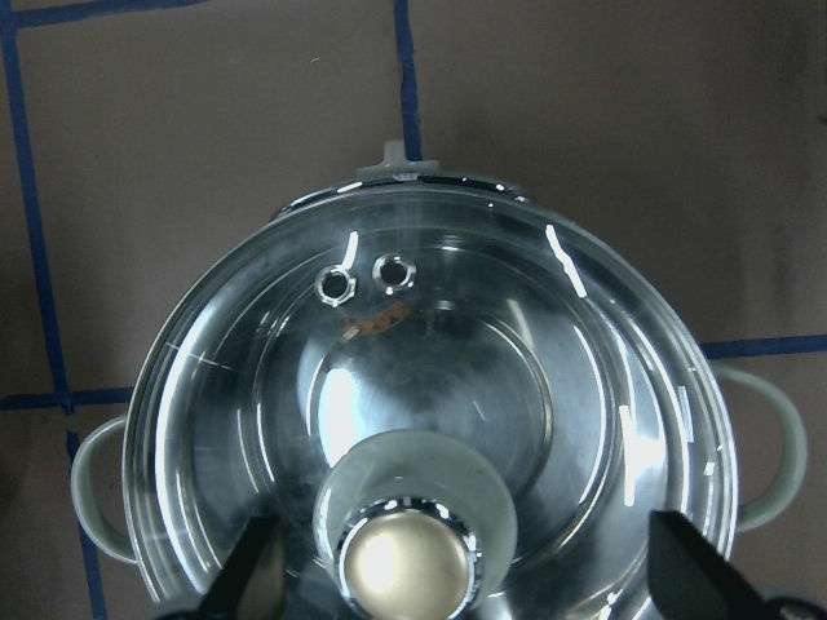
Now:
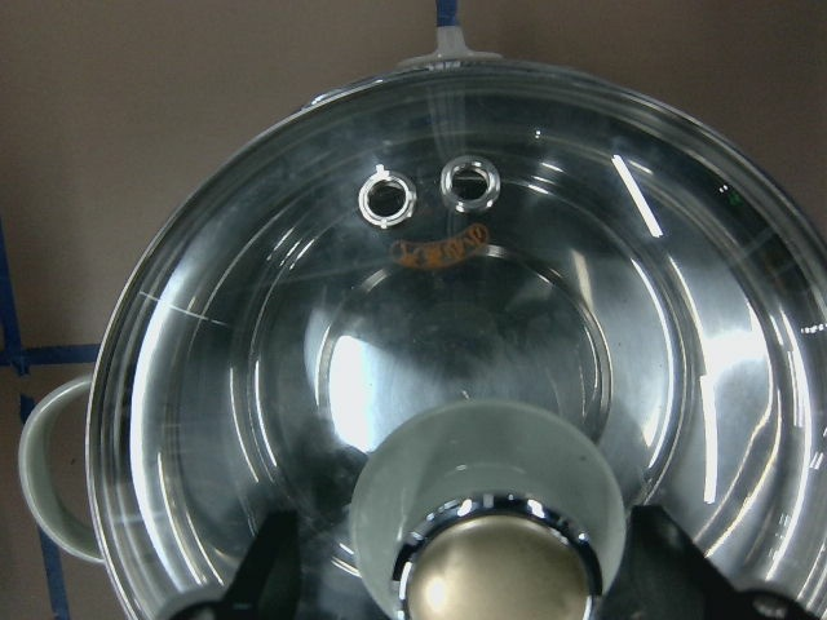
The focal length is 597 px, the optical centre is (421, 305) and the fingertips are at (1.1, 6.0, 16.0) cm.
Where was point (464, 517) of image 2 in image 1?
[388, 511]
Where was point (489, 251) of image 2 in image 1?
[441, 306]
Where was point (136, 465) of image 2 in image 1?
[160, 485]
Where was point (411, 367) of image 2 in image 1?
[384, 402]
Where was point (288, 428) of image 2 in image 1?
[284, 450]
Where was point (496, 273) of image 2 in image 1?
[451, 325]
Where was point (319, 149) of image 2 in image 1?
[293, 243]
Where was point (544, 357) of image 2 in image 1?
[495, 392]
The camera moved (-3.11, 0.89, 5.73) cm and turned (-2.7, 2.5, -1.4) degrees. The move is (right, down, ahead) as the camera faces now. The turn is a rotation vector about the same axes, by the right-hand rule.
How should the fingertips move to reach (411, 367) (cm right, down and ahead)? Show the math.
Same point in image 1: (384, 402)
Lens distortion: small
Corrected for the turn = (384, 402) rotated by (2.7, -2.5, 1.4) degrees = (356, 372)
Parallax in x = 356 - 411 = -55 px
Pixels from centre = 356 - 421 = -65 px
Depth = (focal length * move right - pixels from centre * move ahead) / parallax = (597 * (-3.11) - (-65) * 5.73) / (-55) = (-1856.67 - (-372.45)) / (-55) = -1484.22 / (-55) = 27.0 cm
Right of the camera = (x - centre x) * depth / focal length = (411 - 421) * 27.0 / 597 = -0.5 cm
Down from the camera = (y - centre y) * depth / focal length = (367 - 305) * 27.0 / 597 = 2.8 cm
From the fingertips = (right, down, depth) - fingertips = (-0.5, 2.8, 27.0) - (1.1, 6.0, 16.0) = (-1.6, -3.2, 11.0) cm
If I closed now, would that point be between the fingertips? no
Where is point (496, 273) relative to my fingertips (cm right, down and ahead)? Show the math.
Same point in image 1: (451, 325)
Lens distortion: small
Corrected for the turn = (451, 325) rotated by (2.7, -2.5, 1.4) degrees = (425, 297)
Parallax in x = 425 - 496 = -71 px
Pixels from centre = 425 - 421 = 4 px
Depth = (focal length * move right - pixels from centre * move ahead) / parallax = (597 * (-3.11) - 4 * 5.73) / (-71) = (-1856.67 - 22.92) / (-71) = -1879.59 / (-71) = 26.5 cm
Right of the camera = (x - centre x) * depth / focal length = (496 - 421) * 26.5 / 597 = 3.3 cm
Down from the camera = (y - centre y) * depth / focal length = (273 - 305) * 26.5 / 597 = -1.4 cm
From the fingertips = (right, down, depth) - fingertips = (3.3, -1.4, 26.5) - (1.1, 6.0, 16.0) = (2.2, -7.4, 10.5) cm
If I closed now, would that point be between the fingertips? no
